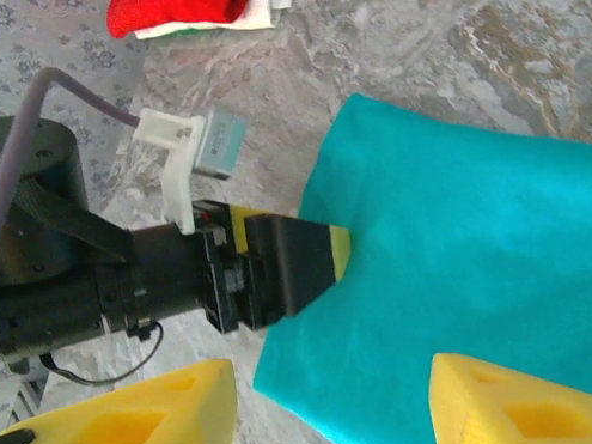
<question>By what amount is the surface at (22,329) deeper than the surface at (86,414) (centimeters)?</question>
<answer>The surface at (22,329) is more remote from the camera than the surface at (86,414) by 16.6 centimetres.</answer>
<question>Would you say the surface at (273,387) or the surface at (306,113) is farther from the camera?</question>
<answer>Comparing the surface at (273,387) with the surface at (306,113), the object at greater depth is the surface at (306,113).</answer>
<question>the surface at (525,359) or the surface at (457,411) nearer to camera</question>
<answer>Between the surface at (525,359) and the surface at (457,411), the lens is nearest to the surface at (457,411).</answer>
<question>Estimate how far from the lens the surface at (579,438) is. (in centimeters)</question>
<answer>The surface at (579,438) is at a depth of 6.0 centimetres.</answer>
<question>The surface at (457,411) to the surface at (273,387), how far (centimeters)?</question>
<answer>distance from the surface at (457,411) to the surface at (273,387) is roughly 26.7 centimetres</answer>
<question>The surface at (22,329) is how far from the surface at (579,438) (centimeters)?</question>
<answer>Between the surface at (579,438) and the surface at (22,329), the distance is 24.9 centimetres.</answer>
